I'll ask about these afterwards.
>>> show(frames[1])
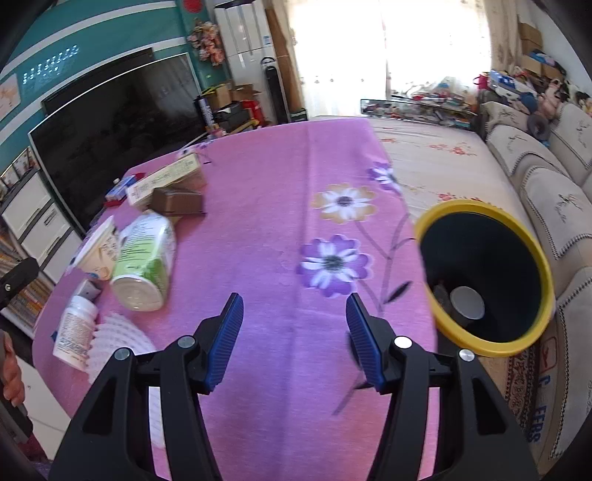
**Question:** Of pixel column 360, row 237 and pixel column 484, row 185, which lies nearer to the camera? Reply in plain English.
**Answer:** Pixel column 360, row 237 sits closer.

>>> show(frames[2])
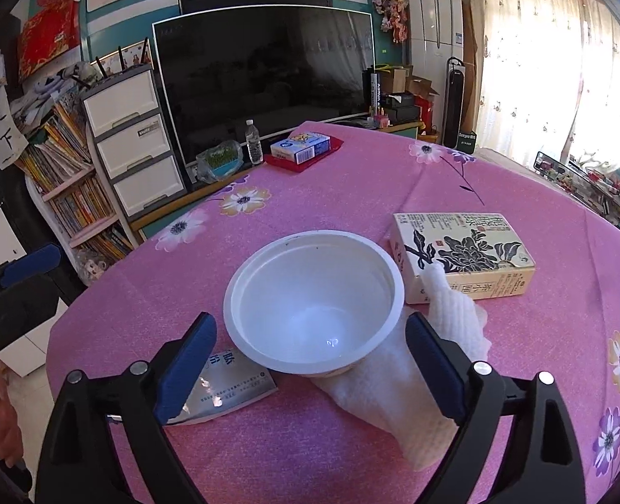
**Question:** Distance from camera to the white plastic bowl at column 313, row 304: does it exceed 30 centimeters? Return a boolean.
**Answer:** false

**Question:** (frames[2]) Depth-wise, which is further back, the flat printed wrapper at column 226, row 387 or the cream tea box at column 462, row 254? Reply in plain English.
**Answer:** The cream tea box is more distant.

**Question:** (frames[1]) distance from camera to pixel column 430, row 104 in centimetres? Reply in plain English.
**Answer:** Approximately 165.9 centimeters.

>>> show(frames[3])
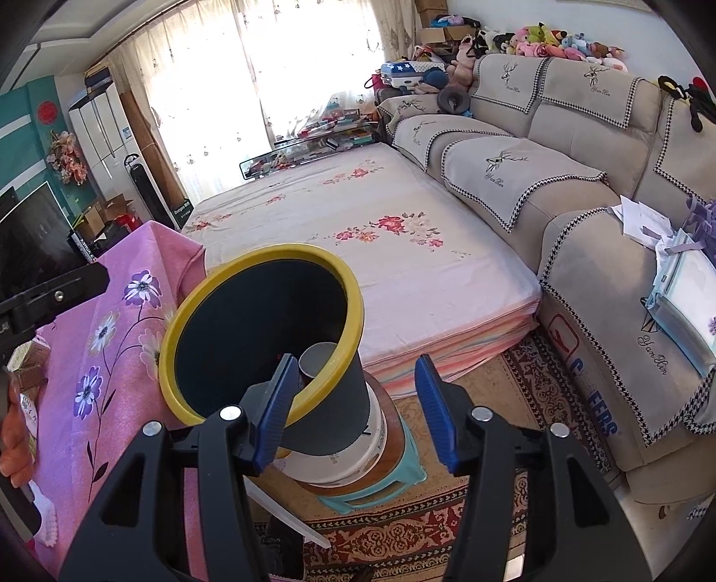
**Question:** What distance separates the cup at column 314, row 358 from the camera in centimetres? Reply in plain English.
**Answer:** Maybe 39.3 centimeters.

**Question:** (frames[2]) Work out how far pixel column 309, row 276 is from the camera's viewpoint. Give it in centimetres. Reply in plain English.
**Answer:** Estimated at 16.6 centimeters.

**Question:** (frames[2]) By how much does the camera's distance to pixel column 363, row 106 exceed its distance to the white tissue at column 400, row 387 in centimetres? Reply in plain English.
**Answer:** Approximately 156.6 centimeters.

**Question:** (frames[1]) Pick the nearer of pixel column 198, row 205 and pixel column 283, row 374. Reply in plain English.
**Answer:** Should be pixel column 283, row 374.

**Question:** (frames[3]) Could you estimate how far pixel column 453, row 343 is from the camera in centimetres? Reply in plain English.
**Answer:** 75.2 centimeters or so.

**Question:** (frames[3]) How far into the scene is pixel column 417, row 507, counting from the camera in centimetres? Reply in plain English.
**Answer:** 56.6 centimeters.

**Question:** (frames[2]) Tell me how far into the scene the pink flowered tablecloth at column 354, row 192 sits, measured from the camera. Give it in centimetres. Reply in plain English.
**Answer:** 28.8 centimeters.

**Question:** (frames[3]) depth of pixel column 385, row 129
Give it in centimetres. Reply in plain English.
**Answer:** Close to 203.0 centimeters.

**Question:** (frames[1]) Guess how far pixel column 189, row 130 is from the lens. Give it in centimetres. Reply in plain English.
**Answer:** The depth is 169.5 centimeters.

